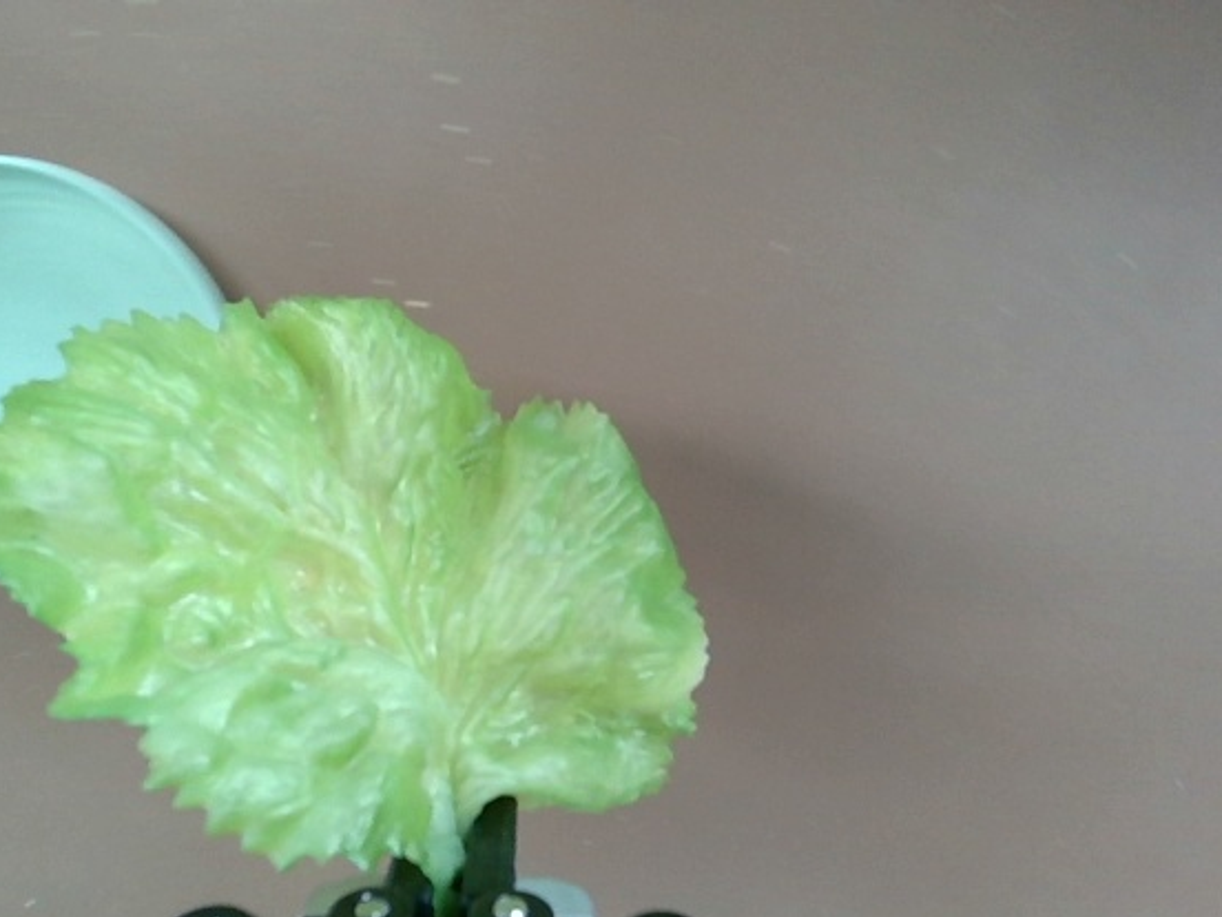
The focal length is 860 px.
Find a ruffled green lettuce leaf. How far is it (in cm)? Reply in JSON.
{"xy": [377, 608], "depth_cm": 13.1}
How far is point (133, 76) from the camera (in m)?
0.364
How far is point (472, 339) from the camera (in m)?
0.404
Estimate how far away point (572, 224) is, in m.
0.385
